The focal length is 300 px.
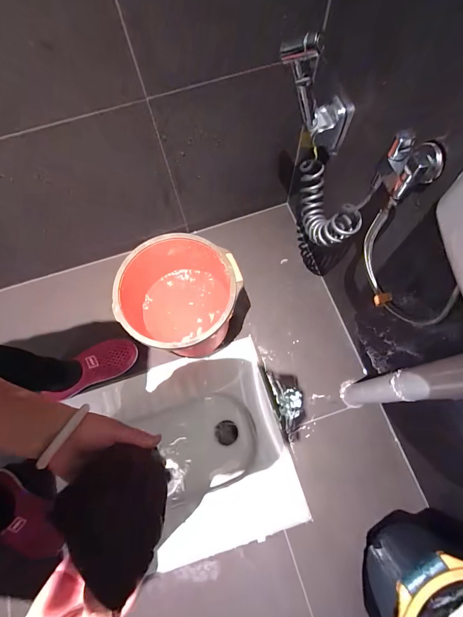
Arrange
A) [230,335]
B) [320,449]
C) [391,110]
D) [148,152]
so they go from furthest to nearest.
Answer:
[230,335] → [320,449] → [148,152] → [391,110]

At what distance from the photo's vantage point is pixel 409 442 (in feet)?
2.272

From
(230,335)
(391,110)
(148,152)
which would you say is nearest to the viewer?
(391,110)

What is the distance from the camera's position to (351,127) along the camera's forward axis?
0.586 metres

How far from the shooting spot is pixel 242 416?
89.1 cm

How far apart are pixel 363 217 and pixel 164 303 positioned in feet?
1.473

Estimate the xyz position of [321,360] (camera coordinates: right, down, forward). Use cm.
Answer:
(22.7, 13.2, 76.7)

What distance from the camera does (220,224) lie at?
35.43 inches

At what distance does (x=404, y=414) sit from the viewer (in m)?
0.715

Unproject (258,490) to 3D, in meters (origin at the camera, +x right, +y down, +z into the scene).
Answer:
(0.061, 0.418, 0.701)

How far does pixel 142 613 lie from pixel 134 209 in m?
1.039

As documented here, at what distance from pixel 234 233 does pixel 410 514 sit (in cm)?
79.4

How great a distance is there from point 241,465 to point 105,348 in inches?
18.78

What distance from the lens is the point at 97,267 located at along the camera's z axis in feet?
2.869

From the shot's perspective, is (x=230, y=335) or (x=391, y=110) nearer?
(x=391, y=110)

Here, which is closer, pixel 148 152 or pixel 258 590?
pixel 148 152

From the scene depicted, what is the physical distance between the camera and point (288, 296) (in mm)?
843

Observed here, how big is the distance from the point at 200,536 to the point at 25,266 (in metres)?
0.798

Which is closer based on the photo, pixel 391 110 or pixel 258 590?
pixel 391 110

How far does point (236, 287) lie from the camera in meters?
0.589

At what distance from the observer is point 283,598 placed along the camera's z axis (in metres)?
0.750

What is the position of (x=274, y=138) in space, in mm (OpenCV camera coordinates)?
(97, -384, 691)

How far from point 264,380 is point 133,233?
20.33 inches
